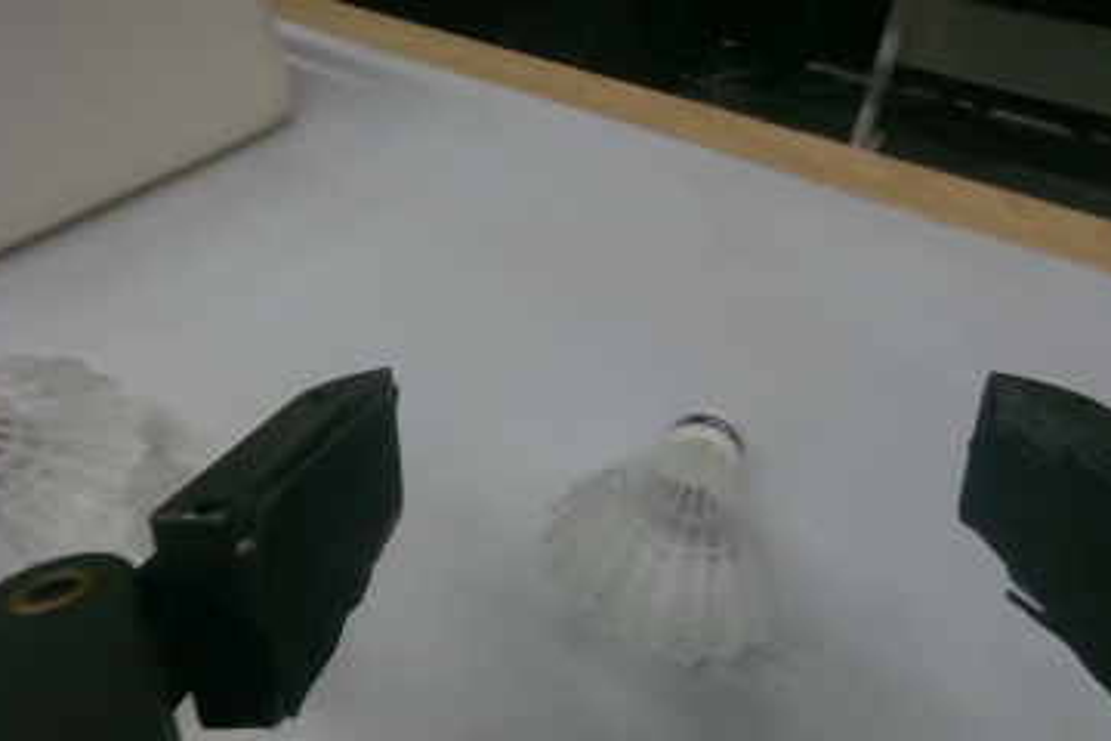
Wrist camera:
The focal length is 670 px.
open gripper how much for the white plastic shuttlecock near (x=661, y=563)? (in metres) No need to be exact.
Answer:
about 0.07 m
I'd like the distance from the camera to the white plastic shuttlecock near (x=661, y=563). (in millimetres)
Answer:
about 211 mm
